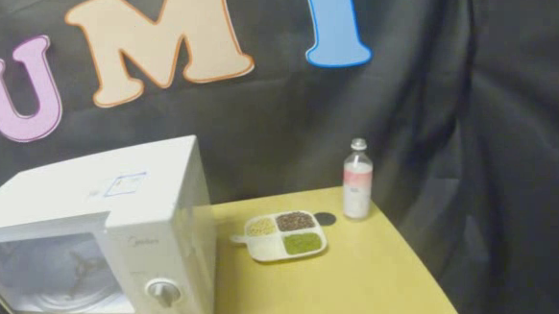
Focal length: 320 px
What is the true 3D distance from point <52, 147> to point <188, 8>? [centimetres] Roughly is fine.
50 centimetres.
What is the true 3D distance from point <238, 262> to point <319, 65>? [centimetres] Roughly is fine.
51 centimetres.
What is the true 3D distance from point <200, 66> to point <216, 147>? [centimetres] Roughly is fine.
22 centimetres.
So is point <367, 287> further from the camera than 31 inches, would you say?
Nope.
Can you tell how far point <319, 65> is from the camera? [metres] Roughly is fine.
0.67 metres.
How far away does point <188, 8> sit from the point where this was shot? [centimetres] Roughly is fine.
56 centimetres.
